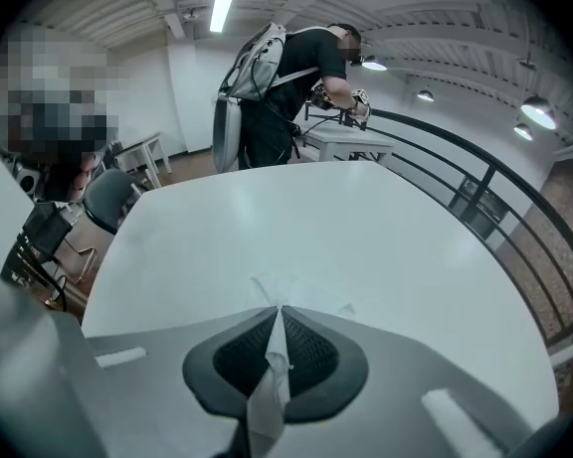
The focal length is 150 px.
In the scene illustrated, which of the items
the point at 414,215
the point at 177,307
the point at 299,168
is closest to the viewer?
the point at 177,307

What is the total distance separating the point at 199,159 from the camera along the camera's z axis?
2.865 meters

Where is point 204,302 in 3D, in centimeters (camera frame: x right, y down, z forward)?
(-7.0, 6.3, 11.0)

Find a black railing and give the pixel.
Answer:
[483,183]

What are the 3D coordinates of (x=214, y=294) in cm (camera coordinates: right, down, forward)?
(-6.3, 5.7, 11.7)

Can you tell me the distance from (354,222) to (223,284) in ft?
0.562

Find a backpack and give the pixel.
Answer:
(254, 66)

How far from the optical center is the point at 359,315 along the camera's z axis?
0.365 feet

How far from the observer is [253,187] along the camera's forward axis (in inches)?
9.62

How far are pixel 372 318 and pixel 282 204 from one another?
0.570ft

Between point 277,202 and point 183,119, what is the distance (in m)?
4.019

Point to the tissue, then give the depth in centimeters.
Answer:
(276, 294), 12.4 centimeters

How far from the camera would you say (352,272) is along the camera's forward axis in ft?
0.446

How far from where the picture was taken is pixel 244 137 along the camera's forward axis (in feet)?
2.327

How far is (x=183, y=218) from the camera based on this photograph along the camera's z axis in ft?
0.618

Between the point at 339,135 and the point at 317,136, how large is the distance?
0.411 ft

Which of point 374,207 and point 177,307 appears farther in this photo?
point 374,207

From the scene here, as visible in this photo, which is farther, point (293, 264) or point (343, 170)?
point (343, 170)

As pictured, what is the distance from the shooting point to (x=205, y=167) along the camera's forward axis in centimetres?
252.7

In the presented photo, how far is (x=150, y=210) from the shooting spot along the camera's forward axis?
0.202 metres
